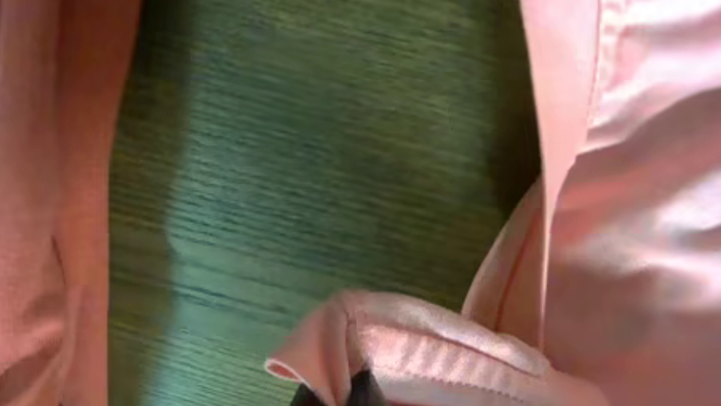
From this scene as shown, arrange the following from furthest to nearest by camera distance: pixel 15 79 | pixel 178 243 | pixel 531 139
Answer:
pixel 178 243 → pixel 531 139 → pixel 15 79

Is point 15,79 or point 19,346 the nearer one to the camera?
point 15,79

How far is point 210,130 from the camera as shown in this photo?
12.6 cm

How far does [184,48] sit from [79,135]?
3.1cm

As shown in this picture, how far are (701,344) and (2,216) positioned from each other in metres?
0.164

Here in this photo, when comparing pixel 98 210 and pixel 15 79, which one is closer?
pixel 15 79

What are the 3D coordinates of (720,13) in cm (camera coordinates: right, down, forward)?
(6.9, -3.6, 10.2)

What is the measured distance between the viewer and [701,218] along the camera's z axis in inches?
4.57

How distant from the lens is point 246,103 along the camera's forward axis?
123mm

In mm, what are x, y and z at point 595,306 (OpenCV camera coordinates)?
(58, 25, 129)

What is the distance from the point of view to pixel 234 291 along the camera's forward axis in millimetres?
141

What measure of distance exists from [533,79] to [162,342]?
12.3 cm

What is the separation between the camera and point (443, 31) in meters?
0.113

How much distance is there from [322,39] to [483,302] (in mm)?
74

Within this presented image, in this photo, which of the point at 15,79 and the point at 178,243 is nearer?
the point at 15,79

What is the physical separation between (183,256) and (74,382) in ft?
0.171

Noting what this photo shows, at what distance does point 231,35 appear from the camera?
11.8 centimetres

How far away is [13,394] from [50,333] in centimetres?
1.8

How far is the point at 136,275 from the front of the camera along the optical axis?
0.471ft

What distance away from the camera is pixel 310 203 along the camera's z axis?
0.426ft

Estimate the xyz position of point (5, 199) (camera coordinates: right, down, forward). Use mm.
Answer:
(-75, -1, 106)

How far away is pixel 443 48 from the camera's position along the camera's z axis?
0.373 ft

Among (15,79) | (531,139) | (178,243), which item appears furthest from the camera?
(178,243)
